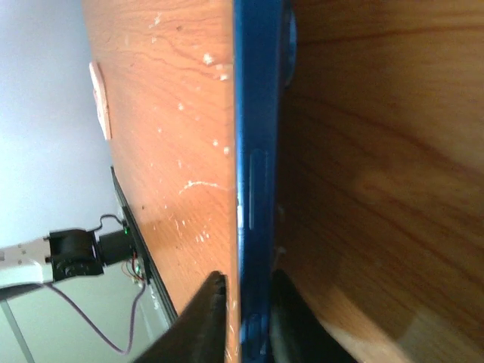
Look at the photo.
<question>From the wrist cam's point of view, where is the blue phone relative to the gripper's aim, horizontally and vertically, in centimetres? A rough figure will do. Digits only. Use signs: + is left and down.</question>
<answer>[0, -7]</answer>
